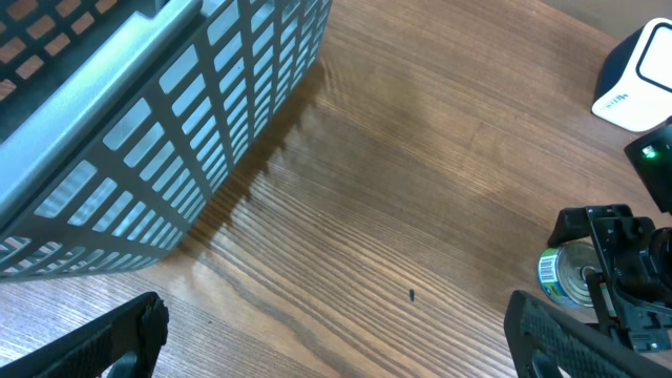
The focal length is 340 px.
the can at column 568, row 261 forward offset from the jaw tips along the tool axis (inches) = 9
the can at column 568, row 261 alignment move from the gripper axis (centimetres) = right: 25, down: 16
